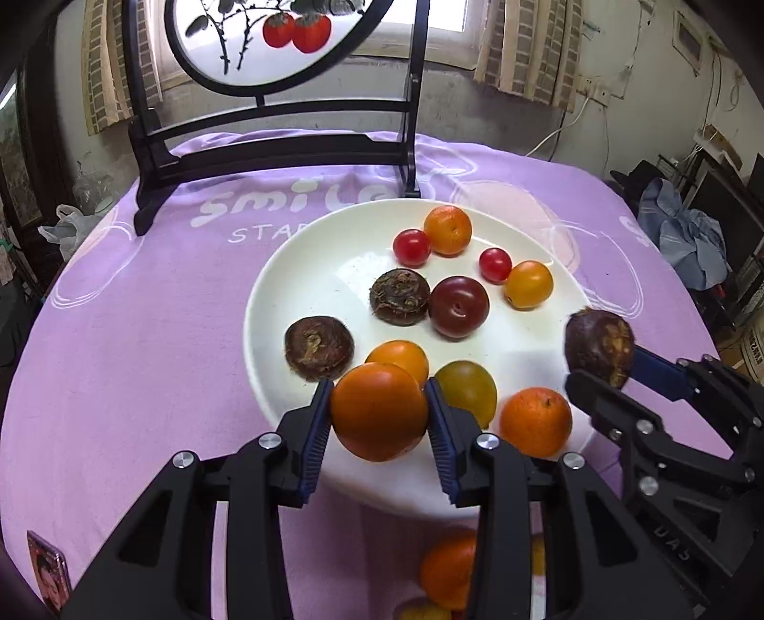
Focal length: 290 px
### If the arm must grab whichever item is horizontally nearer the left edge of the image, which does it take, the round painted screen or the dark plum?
the round painted screen

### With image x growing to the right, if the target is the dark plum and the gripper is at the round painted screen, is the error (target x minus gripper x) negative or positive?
positive

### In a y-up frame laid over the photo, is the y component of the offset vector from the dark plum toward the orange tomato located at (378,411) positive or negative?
negative

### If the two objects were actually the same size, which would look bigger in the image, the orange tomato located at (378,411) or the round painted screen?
the orange tomato

